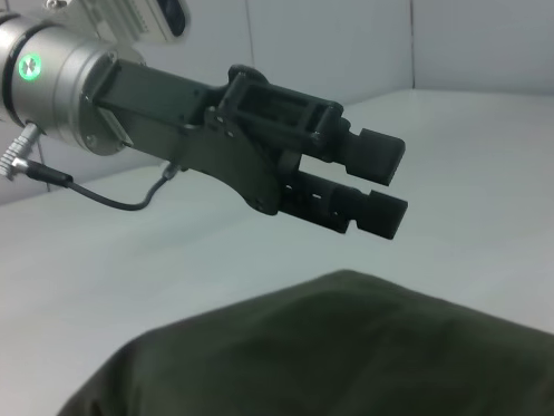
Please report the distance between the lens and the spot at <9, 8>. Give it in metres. From the viewpoint of this photo, the spot at <9, 8> is 0.865 metres away.
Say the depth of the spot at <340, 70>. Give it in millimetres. Seen from the camera, the spot at <340, 70> lies at a depth of 1246 millimetres.
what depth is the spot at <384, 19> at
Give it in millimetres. The estimated depth of the spot at <384, 19> from the camera is 1283 millimetres.
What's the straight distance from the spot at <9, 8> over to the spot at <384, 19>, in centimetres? The vector from the spot at <9, 8> to the spot at <384, 19> has a length of 69.6 centimetres.
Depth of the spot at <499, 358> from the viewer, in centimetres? The distance between the lens and the spot at <499, 358> is 41.2 centimetres.
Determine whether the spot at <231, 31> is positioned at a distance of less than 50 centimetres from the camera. No
